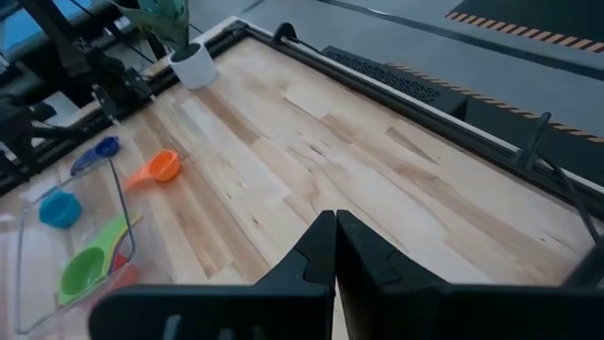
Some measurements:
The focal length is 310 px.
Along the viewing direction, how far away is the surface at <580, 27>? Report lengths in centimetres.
193.1 cm

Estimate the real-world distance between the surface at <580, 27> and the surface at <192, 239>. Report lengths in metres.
2.611 m

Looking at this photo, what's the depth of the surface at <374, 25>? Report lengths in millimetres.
2614 mm

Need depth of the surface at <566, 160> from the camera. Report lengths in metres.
1.381 m

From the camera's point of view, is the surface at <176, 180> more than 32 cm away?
yes

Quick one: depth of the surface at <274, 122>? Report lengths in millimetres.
614 mm

